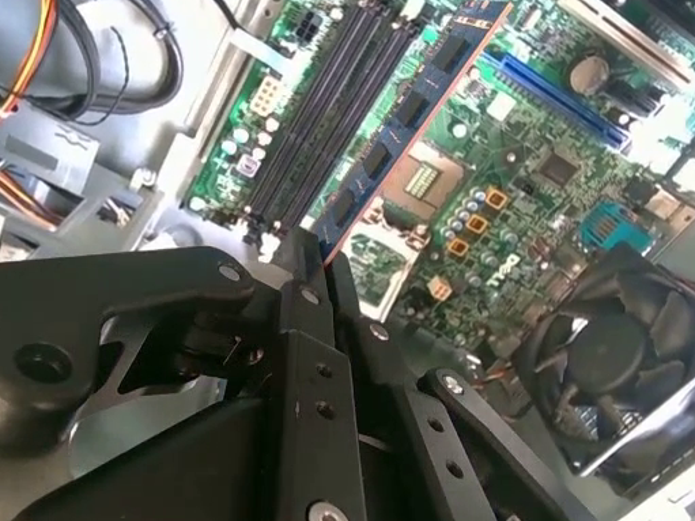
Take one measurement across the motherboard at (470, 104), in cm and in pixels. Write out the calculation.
Real size ≈ 24.9 cm
Edges: (283, 10), (680, 210)
Size in pixels = √((680 - 283)² + (210 - 10)²) = 445 px
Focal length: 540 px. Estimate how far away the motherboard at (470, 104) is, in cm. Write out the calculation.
Distance = focal length · real size / size in pixels = 540 · 24.9 / 445 = 30.2 cm
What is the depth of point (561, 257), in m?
0.346
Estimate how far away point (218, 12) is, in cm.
29.1
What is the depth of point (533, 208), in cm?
33.0
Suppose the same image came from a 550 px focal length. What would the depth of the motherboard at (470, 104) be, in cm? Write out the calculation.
Distance = focal length · real size / size in pixels = 550 · 24.9 / 445 = 30.8 cm
